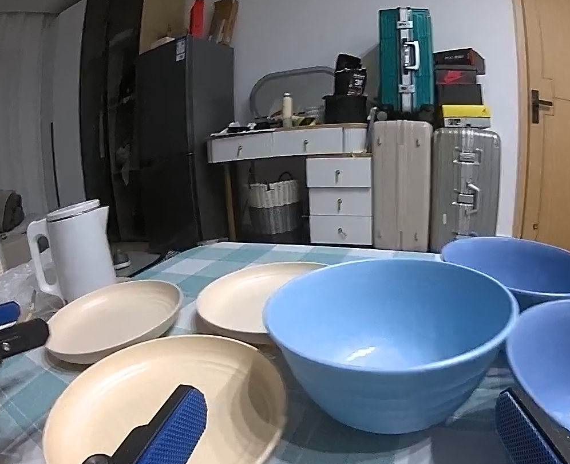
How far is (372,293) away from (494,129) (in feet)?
6.871

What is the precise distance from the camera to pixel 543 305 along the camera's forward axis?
18.2cm

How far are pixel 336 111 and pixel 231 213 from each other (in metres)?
0.964

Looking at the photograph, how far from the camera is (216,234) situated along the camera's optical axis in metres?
2.384

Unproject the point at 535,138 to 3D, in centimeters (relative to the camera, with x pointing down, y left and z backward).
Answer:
(-66.4, -151.9, -174.4)

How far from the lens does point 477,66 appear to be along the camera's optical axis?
1.575 metres

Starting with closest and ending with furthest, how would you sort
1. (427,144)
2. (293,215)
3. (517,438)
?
(517,438) → (427,144) → (293,215)

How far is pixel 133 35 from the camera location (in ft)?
7.489

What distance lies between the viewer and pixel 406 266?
0.285 metres

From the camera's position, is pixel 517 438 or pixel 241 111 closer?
pixel 517 438

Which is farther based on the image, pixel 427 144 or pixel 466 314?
pixel 427 144

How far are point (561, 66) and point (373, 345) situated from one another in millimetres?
2369

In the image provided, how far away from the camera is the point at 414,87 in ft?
5.280

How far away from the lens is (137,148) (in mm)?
2475

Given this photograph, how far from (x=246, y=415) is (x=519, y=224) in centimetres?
230.1

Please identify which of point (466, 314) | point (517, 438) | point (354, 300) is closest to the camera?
point (517, 438)

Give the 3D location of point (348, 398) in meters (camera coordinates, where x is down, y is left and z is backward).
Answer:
(0.085, -0.031, -0.163)

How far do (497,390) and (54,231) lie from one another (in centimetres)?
80.1

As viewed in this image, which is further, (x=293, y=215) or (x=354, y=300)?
(x=293, y=215)

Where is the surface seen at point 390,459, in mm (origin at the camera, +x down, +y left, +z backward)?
(140, -61, -177)

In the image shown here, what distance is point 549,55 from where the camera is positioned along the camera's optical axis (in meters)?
1.547

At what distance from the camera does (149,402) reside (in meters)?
0.273

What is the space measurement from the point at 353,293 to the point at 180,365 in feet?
0.581
